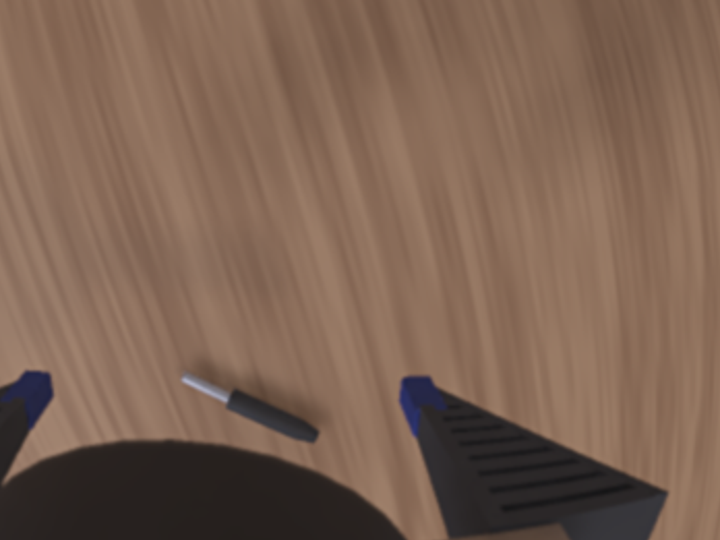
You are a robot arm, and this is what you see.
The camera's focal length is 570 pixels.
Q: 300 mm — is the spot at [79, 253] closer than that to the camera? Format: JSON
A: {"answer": true}
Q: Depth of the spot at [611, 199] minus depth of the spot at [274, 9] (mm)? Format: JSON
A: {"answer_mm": 28}
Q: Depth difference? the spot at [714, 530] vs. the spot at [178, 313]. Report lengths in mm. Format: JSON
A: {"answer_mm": 61}
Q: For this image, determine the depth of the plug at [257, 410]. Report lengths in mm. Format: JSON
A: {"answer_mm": 189}
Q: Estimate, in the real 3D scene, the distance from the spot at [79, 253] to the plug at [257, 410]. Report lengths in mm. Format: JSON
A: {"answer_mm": 81}
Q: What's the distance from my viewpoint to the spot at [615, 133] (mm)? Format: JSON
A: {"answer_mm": 185}
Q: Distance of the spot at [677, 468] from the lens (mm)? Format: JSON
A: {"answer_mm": 229}
